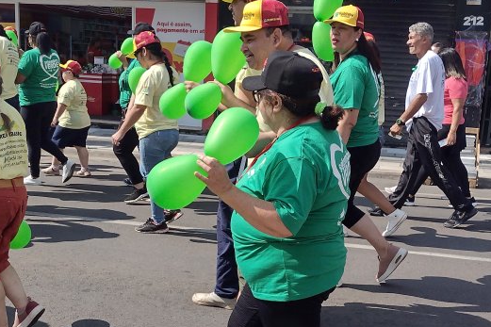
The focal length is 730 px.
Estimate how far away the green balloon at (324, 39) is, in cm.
526.6
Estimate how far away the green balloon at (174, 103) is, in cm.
439.8
